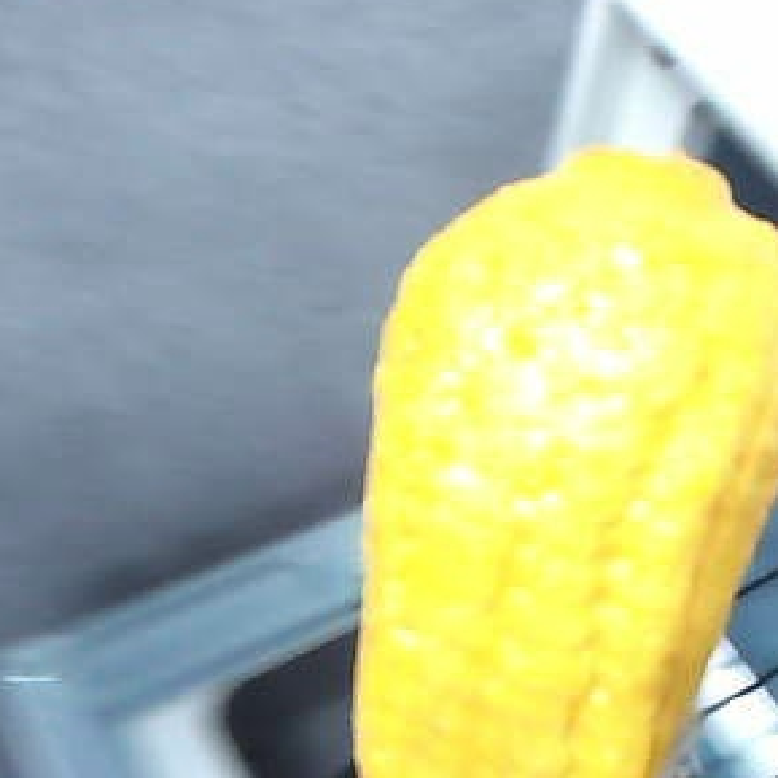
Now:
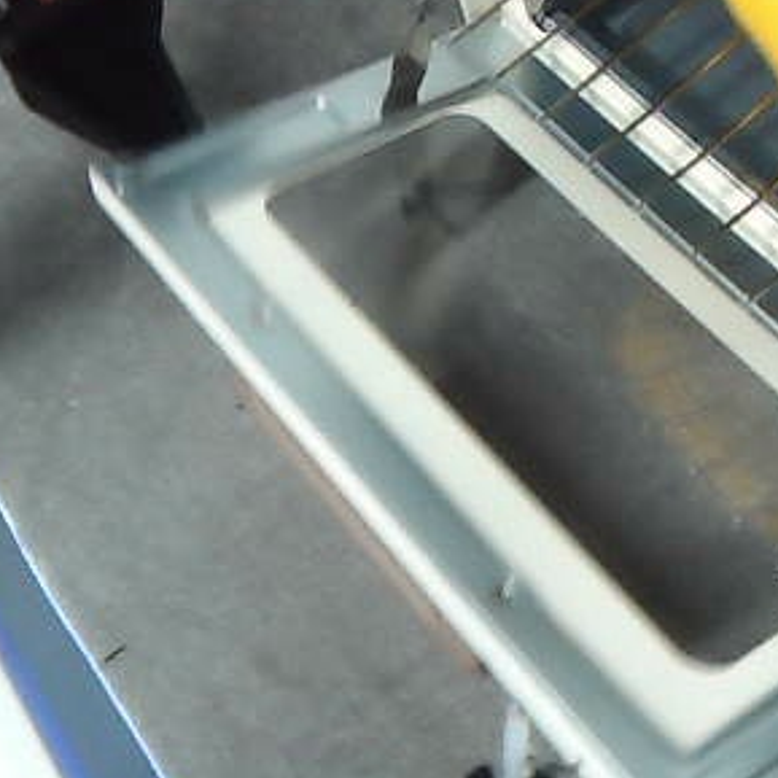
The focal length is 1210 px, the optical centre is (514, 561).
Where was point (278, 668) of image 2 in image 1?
out of view
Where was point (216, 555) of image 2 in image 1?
out of view
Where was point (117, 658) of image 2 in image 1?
out of view
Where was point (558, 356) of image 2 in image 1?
out of view
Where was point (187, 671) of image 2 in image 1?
out of view
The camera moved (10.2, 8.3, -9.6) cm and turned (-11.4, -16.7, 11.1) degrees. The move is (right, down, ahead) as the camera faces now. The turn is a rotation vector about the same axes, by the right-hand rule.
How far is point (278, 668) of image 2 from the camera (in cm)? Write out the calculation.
Match in image 1: out of view, so can't triangulate
Depth by eye ≈ 41.9 cm
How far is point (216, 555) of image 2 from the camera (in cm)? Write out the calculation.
Match in image 1: out of view, so can't triangulate
Depth by eye ≈ 43.8 cm
